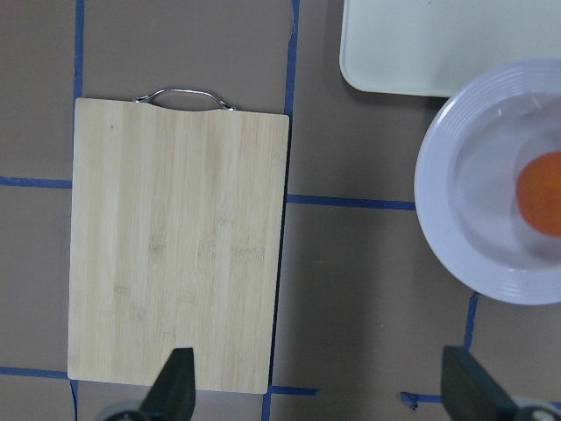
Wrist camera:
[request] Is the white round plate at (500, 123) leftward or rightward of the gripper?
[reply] The white round plate at (500, 123)? right.
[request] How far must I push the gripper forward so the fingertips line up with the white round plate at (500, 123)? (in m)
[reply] 0.282 metres more.
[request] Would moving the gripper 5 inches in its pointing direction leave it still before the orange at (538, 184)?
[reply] yes
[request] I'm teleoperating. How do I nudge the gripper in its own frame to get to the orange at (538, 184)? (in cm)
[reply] It's 24.7 centimetres to the right, 5.6 centimetres up and 26.5 centimetres forward.
